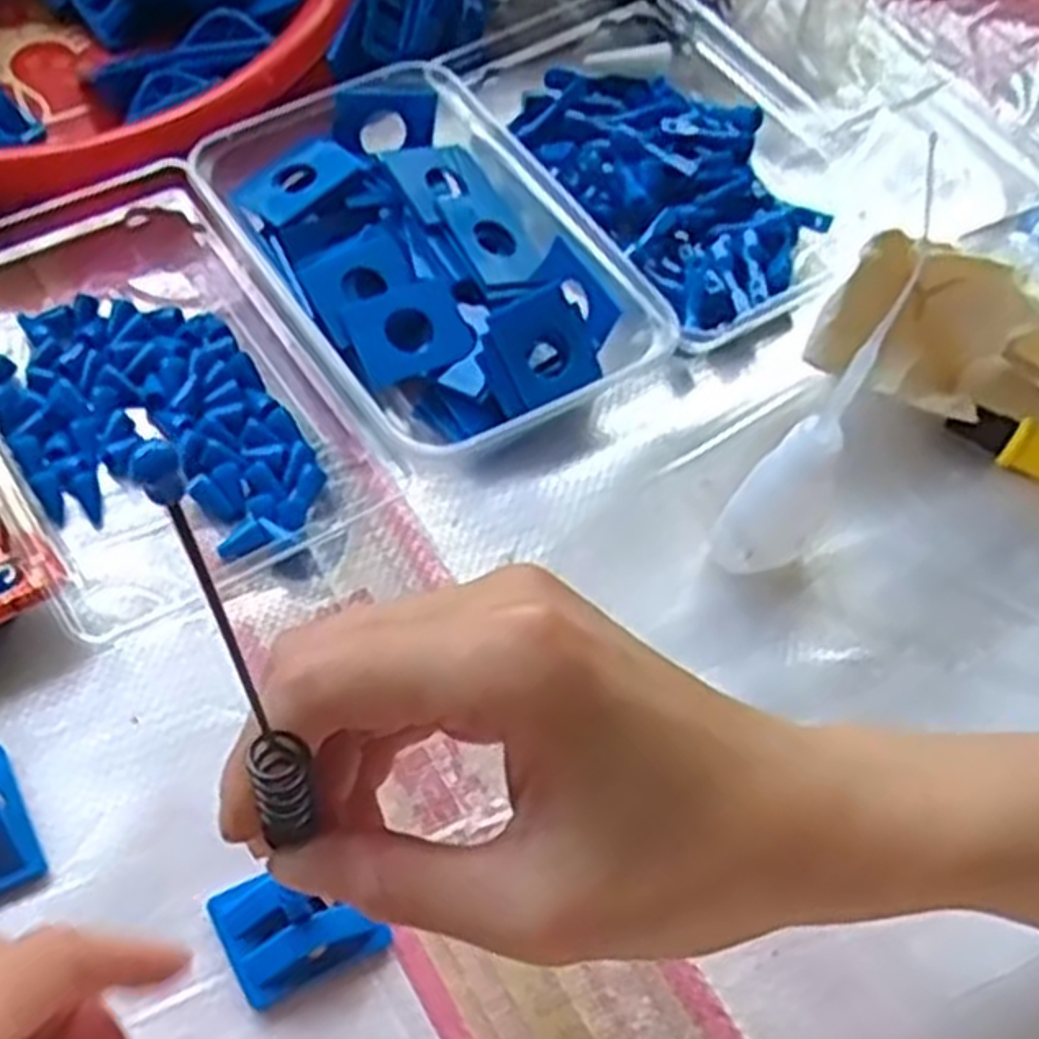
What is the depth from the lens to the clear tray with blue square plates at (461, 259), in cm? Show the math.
Edge pixels: (295, 102), (559, 415)
Actual size across the line of sight ≈ 14.8 cm
Size in the image = √((559 − 295)² + (415 − 102)²) = 409 px
Focal length ≈ 1170 px
Depth = focal length × actual size ÷ size in the image = 1170 × 14.8 ÷ 409 = 42.3 cm
